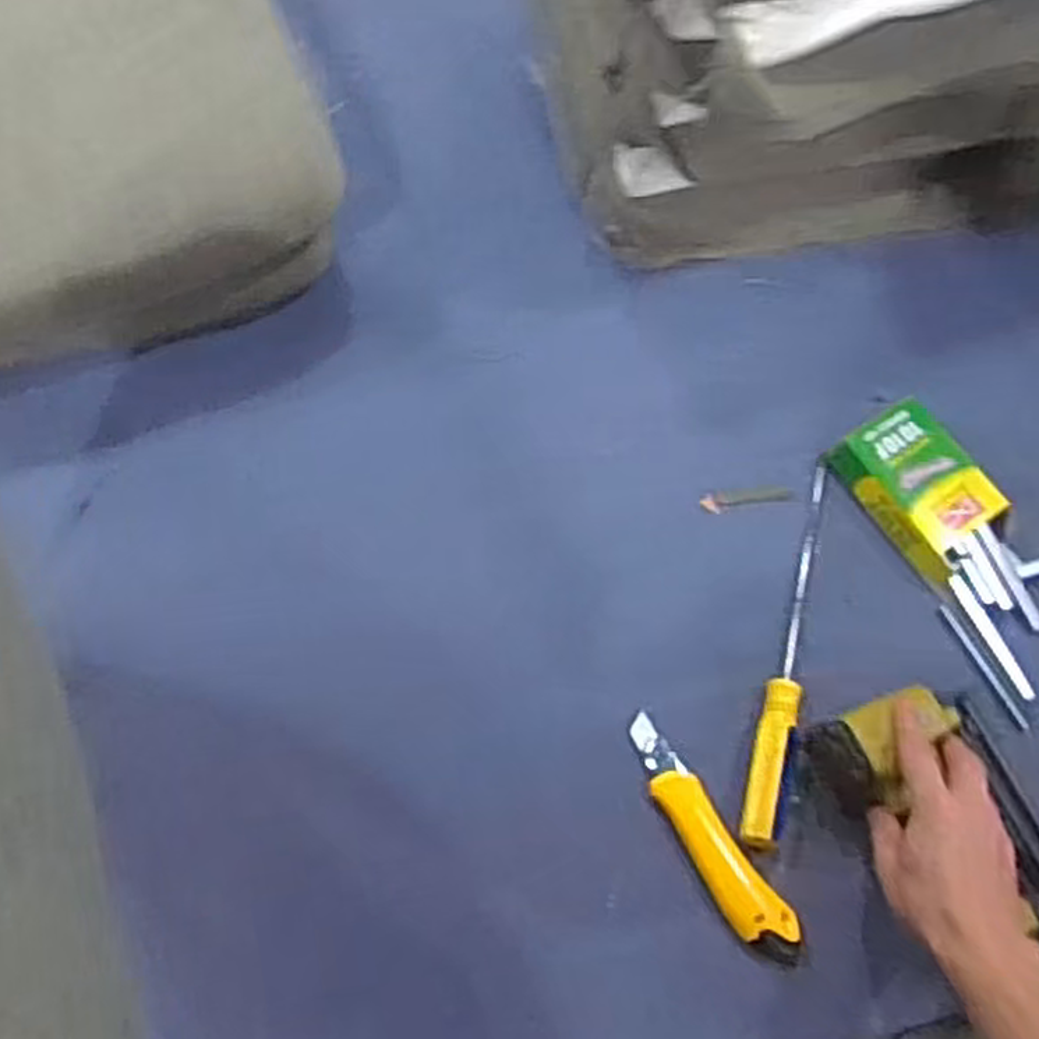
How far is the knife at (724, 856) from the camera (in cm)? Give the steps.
Edge pixels: (628, 727), (798, 962)
Physical span across the line of sight ≈ 19.3 cm
Span in pixels = sqrt((798 - 628)^2 + (962 - 727)^2) = 290 px
Focal length ≈ 1030 px
Distance from the camera = focal length * physical span / span in pixels = 1030 * 19.3 / 290 = 68.5 cm
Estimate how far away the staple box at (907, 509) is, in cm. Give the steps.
Edge pixels: (827, 454), (948, 590)
Physical span across the line of sight ≈ 13.8 cm
Span in pixels = sqrt((948 - 827)^2 + (590 - 454)^2) = 182 px
Distance from the camera = focal length * physical span / span in pixels = 1030 * 13.8 / 182 = 78.1 cm
